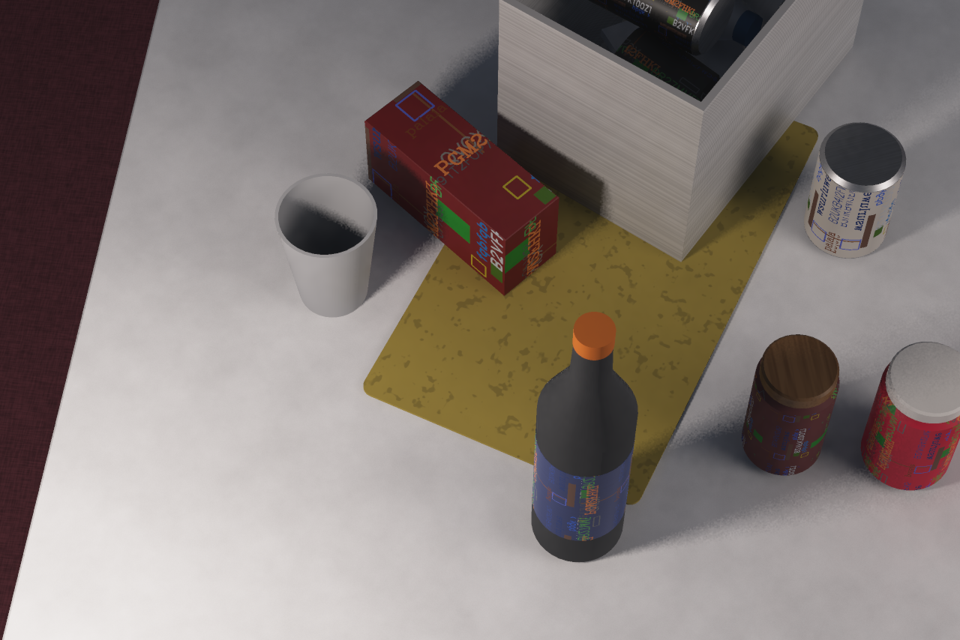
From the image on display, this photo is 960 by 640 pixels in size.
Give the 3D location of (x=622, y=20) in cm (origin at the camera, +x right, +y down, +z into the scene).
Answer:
(13.5, -28.5, 204.3)

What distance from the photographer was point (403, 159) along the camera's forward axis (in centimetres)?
186.2

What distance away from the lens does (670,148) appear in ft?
5.85

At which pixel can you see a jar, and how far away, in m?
[914, 417], 1.688 m

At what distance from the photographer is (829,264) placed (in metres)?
1.91

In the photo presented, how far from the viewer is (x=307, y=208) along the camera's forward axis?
6.031 ft

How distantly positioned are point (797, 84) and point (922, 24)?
19.7 centimetres

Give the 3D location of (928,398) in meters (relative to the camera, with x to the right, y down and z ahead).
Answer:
(0.352, 0.062, 1.686)

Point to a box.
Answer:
[462,187]

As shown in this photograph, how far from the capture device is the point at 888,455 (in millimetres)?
1747

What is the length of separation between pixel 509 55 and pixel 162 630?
56.2 centimetres

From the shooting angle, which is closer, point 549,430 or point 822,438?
point 549,430

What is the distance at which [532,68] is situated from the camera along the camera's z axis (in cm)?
182.2

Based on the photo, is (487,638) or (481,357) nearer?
(487,638)

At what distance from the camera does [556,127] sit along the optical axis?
1867 millimetres

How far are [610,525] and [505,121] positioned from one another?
0.40 meters

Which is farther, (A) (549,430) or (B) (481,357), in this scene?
(B) (481,357)

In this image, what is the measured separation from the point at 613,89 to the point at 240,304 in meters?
0.38

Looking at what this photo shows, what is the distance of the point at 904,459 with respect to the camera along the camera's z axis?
1.74 m
